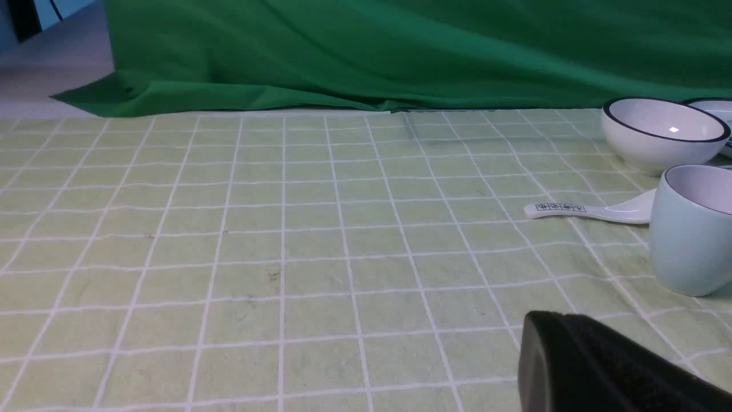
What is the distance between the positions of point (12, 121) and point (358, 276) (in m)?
0.454

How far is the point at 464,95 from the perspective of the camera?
0.640 meters

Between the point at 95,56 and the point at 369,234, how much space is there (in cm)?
58.9

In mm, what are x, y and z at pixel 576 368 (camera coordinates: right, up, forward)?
(36, -27, 91)

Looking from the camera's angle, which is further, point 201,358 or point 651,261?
point 651,261

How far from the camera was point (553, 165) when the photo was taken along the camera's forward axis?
52.5 centimetres

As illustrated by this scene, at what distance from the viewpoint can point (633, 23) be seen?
63.0 cm

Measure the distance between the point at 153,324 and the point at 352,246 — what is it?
0.149m

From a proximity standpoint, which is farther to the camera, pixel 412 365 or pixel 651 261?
pixel 651 261

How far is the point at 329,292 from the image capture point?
0.350 metres

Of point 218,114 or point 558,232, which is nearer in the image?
point 558,232

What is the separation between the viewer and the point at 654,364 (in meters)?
0.094

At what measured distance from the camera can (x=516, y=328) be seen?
0.328m

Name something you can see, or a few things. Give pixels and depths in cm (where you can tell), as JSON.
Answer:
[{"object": "marked spoon", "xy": [589, 210], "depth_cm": 43.9}, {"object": "black-rimmed bowl", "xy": [657, 134]}, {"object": "pale bluish cup", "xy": [692, 228], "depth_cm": 33.2}]

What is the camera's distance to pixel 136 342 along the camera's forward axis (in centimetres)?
30.6

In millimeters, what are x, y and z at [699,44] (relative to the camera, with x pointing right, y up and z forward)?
(416, 211, 650)

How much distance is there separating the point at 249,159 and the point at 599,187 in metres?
0.336

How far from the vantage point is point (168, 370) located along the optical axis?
0.290 meters
